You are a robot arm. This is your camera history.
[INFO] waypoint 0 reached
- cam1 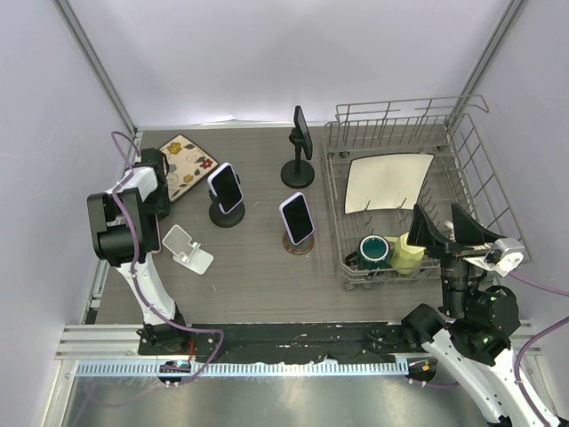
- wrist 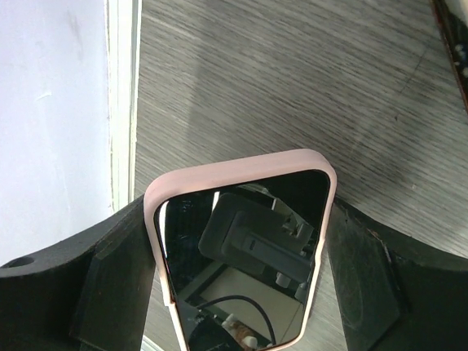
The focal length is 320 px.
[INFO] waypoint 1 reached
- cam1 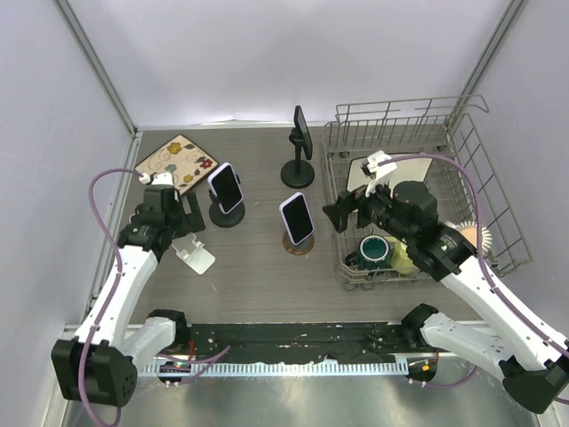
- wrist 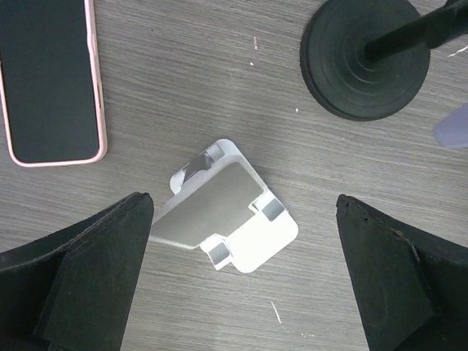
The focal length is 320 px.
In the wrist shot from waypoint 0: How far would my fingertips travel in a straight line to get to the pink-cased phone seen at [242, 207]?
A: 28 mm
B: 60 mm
A
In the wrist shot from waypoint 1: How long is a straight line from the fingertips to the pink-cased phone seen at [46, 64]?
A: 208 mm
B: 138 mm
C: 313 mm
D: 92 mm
A
